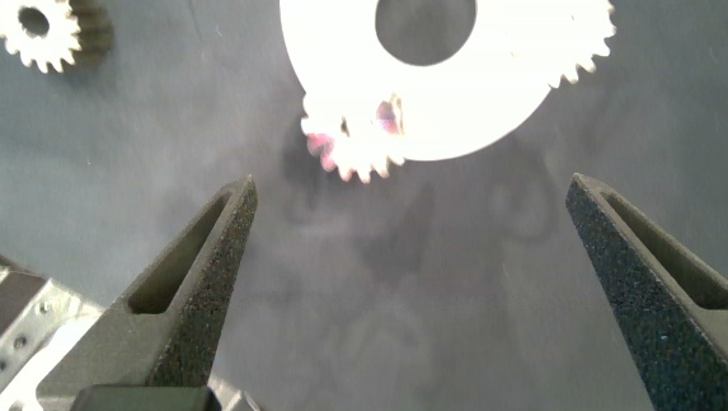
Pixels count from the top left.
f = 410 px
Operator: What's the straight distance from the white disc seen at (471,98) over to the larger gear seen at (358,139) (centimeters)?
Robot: Roughly 6.5 cm
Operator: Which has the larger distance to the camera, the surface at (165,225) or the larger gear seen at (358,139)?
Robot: The surface at (165,225)
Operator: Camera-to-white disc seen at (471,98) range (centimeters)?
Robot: Roughly 20.9 cm
